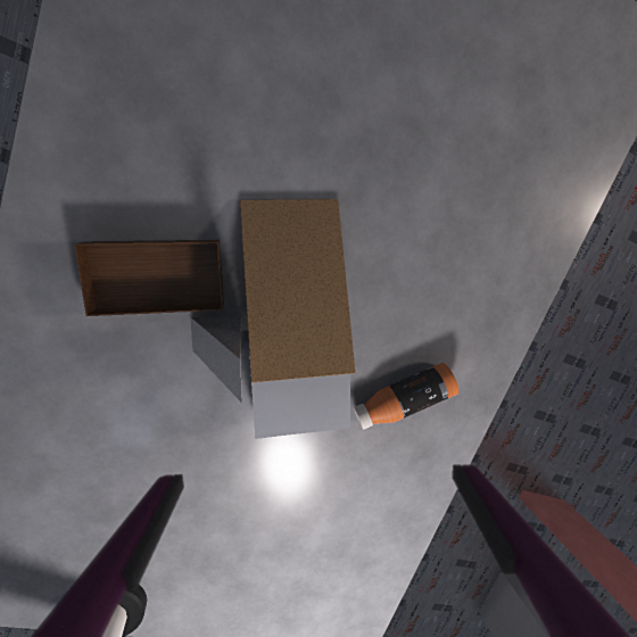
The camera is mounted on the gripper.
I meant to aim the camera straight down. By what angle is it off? 19 degrees
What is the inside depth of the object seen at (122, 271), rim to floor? 2.5 centimeters
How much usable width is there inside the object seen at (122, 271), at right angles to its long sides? 7.0 centimeters
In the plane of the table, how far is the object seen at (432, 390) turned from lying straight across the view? 20 degrees
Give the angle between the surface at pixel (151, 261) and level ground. 0 degrees
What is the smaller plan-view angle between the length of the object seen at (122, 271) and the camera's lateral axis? 0 degrees
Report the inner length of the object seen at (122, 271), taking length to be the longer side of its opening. 13.4 centimeters
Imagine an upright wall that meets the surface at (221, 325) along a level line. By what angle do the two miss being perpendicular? 90 degrees
